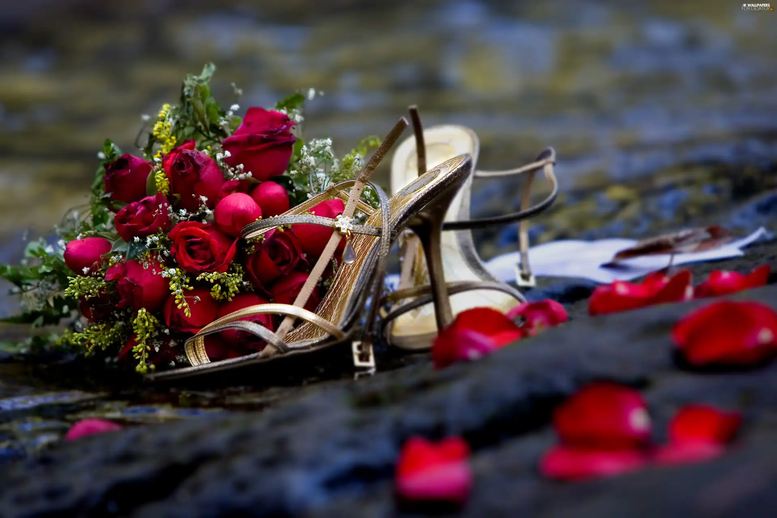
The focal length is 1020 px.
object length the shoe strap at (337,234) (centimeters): 15
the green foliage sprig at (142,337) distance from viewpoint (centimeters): 57
